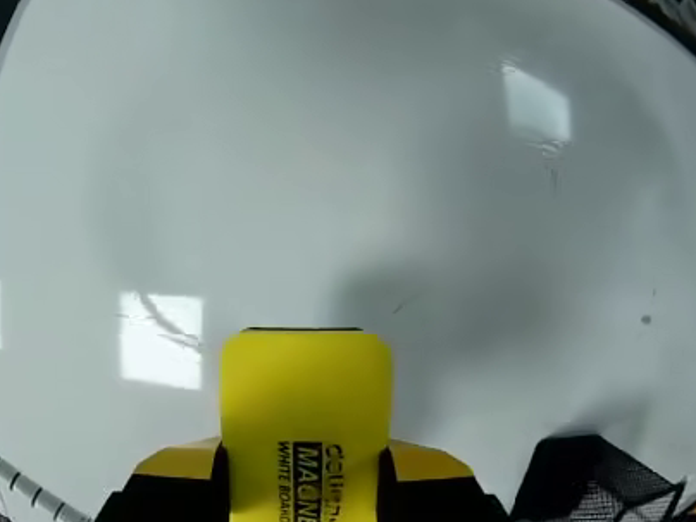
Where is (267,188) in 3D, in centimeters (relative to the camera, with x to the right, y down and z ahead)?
(-4.3, -4.0, 19.2)

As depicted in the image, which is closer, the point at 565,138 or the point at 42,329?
the point at 42,329

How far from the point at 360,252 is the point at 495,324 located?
0.092m

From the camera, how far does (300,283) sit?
19.2 centimetres

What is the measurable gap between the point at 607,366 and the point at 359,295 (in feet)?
0.649

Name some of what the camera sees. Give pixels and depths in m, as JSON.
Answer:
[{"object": "eraser", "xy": [305, 400], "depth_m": 0.091}]

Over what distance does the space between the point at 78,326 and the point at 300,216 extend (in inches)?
6.13

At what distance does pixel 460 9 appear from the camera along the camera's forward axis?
208 millimetres

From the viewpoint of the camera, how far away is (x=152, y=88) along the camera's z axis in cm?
18.7

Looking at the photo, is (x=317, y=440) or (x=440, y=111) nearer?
(x=317, y=440)

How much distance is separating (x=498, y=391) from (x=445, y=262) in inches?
3.47

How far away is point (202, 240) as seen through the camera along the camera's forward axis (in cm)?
18.8

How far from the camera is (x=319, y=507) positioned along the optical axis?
8.4 centimetres

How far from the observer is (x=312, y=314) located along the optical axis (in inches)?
7.58

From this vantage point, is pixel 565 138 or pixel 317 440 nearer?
pixel 317 440

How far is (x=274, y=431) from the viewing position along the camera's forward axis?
0.287ft

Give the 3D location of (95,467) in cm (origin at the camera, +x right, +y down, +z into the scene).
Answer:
(-17.1, 14.2, 17.5)

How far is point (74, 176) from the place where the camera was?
7.10 inches
